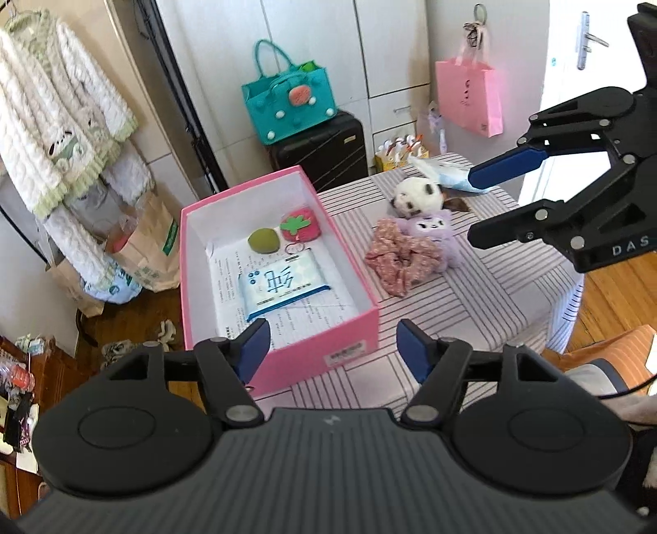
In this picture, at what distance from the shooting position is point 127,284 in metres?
1.097

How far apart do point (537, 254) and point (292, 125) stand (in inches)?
34.42

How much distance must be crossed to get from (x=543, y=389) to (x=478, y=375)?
0.091 ft

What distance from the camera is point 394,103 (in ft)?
4.230

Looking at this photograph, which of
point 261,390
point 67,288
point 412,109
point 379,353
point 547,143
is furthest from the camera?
point 412,109

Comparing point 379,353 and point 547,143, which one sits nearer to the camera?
point 547,143

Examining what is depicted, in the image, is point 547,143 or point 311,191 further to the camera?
point 311,191

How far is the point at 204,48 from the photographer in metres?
0.826

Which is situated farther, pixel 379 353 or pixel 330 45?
pixel 330 45

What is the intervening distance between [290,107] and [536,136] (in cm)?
94.3

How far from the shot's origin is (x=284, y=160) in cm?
103.4

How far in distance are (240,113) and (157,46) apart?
19.06 inches

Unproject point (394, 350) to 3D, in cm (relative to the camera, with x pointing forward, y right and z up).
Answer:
(37.1, 8.1, -12.3)

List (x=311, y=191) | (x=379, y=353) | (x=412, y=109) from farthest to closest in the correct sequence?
(x=412, y=109) → (x=311, y=191) → (x=379, y=353)

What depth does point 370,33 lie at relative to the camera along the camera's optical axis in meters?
1.004

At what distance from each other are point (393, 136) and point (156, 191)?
3.801ft

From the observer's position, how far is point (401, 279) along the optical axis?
1.327ft

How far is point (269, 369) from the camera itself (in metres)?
0.301

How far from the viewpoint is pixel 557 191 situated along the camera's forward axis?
1.033 metres

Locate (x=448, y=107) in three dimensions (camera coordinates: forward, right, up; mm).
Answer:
(1111, 491, 606)

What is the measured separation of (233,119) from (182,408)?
47.26 inches

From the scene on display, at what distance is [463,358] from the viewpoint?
86mm

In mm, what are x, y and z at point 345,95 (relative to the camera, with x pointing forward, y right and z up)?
(1175, 62, 666)
